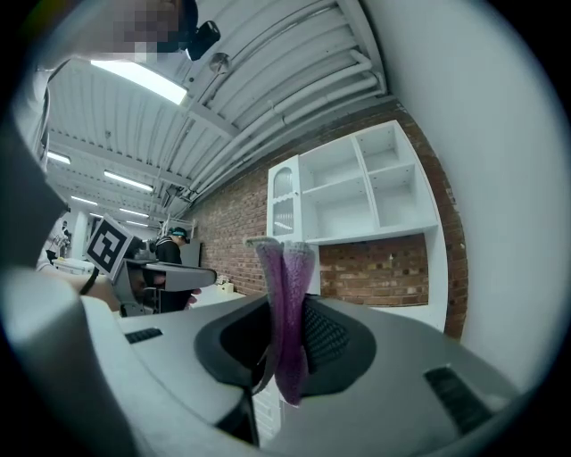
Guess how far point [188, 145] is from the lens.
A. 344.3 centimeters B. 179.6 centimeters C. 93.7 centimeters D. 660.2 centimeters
B

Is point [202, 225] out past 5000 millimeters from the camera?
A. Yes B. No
B

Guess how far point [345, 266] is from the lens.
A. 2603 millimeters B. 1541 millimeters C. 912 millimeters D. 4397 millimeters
C

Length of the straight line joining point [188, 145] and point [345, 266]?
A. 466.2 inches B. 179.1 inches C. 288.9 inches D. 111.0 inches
D

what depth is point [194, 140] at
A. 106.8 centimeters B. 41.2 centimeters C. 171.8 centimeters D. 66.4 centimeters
C

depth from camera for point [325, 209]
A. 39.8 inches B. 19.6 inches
A

